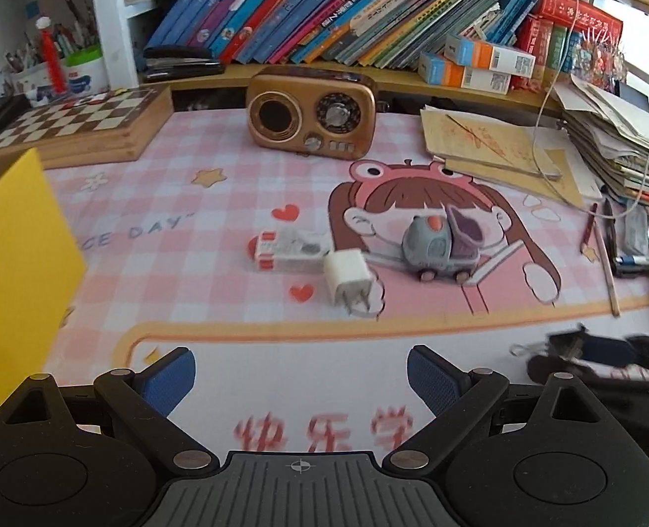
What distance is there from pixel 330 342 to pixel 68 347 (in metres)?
0.19

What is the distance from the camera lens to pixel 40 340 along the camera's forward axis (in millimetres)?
198

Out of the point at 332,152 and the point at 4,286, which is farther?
the point at 332,152

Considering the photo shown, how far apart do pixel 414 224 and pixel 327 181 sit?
0.12 m

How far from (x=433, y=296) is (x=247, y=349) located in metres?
0.14

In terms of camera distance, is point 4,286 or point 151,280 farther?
point 151,280

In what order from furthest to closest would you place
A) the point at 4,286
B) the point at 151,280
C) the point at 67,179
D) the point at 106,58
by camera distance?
1. the point at 106,58
2. the point at 67,179
3. the point at 151,280
4. the point at 4,286

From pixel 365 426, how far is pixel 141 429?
0.512ft

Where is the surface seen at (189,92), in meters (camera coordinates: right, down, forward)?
(-0.208, -0.269, 0.507)

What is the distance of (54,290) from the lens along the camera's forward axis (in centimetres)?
21.8

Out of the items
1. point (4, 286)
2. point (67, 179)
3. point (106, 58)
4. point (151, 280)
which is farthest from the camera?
point (106, 58)

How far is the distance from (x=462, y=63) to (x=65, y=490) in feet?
1.93

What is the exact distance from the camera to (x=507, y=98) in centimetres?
49.9

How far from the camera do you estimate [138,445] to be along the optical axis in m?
0.06

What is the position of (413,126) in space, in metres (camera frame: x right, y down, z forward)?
(0.121, -0.183, 0.465)

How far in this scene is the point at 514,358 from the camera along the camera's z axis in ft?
0.75

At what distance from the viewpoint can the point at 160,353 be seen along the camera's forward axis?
21.9 cm

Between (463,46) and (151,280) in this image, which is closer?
(151,280)

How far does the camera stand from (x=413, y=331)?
0.24 m

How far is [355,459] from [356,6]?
1.892ft

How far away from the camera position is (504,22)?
1.528ft

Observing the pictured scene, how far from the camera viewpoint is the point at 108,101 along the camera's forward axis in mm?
410

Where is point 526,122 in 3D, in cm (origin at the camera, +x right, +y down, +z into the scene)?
(33.1, -22.7, 50.5)
